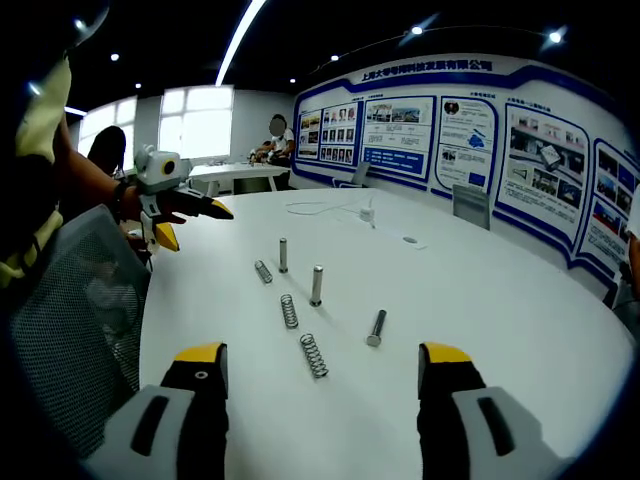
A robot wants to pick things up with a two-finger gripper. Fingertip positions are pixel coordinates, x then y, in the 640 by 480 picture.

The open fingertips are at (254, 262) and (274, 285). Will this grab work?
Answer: Yes

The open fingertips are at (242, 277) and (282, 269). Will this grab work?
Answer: No

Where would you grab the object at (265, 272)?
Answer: [[251, 263], [275, 285]]

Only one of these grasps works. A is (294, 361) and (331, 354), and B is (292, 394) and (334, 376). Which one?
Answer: A

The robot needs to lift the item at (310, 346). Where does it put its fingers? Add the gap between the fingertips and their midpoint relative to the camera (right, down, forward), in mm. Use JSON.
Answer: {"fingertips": [[295, 358], [327, 350]], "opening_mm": 36, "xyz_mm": [-13, 114, 204]}

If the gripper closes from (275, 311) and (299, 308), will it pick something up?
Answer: Yes

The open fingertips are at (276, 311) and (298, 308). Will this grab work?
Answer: Yes

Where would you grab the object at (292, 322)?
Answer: [[276, 315], [300, 312]]

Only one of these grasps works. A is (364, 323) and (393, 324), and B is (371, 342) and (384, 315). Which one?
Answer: A

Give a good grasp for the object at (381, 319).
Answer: [[365, 324], [389, 332]]

